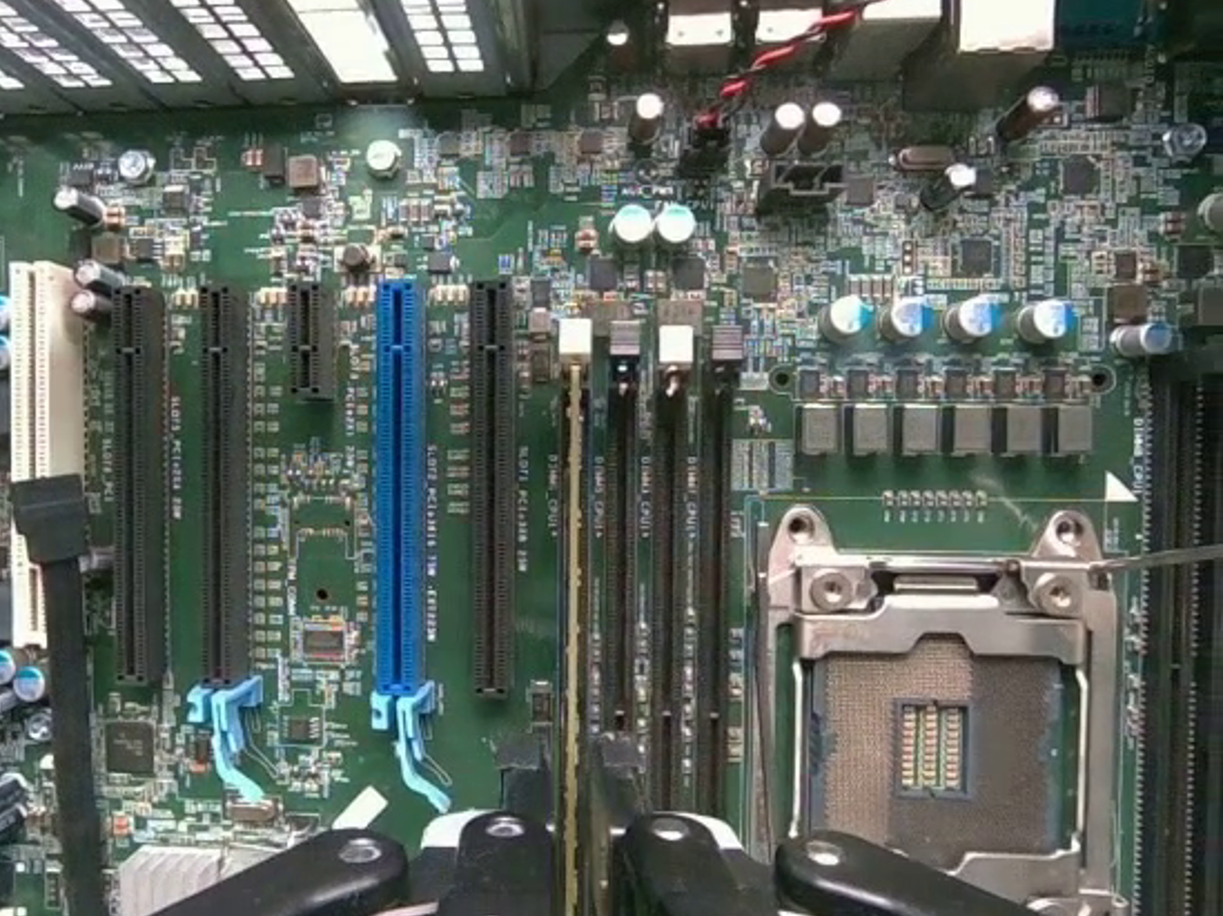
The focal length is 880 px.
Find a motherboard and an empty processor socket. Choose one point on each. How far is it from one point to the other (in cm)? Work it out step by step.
Motherboard: pixel (308, 206), depth ≈ 19.9 cm
Empty processor socket: pixel (934, 743), depth ≈ 18.6 cm
Difference in the image plane ≈ 18.1 cm
Depth difference = 19.9 - 18.6 = 1.3 cm
Distance = √(difference in the image plane² + depth difference²) = √(18.1² + 1.3²) = 18.1 cm
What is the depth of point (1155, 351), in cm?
17.7
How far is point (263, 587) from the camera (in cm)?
20.2
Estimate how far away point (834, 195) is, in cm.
18.1
